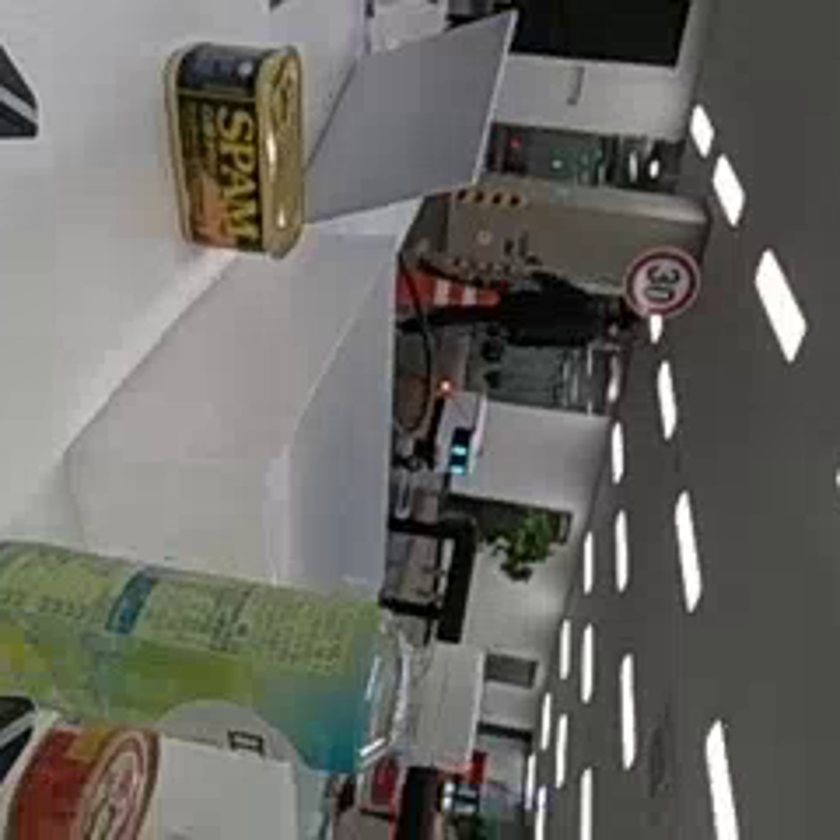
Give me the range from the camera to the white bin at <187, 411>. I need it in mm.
332 millimetres
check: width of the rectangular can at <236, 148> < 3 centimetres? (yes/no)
No
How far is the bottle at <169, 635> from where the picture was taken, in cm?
24.5 centimetres
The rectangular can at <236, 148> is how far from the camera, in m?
0.355 metres
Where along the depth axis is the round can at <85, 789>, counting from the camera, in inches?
12.2 inches
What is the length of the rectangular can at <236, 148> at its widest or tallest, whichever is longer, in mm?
94 millimetres
